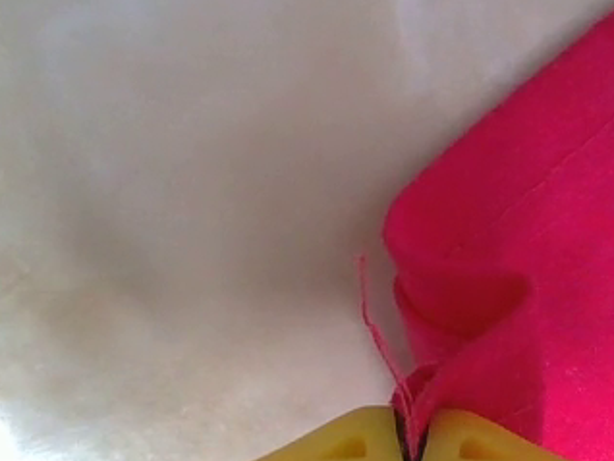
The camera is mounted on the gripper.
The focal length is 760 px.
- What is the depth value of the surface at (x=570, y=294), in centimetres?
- 11.1 centimetres
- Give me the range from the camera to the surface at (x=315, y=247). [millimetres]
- 110 millimetres
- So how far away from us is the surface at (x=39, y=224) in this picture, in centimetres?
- 10.4 centimetres
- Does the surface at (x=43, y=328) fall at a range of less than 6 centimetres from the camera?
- no
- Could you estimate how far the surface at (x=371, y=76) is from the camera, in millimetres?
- 105 millimetres
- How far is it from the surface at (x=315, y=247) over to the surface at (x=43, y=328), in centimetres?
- 3.8 centimetres
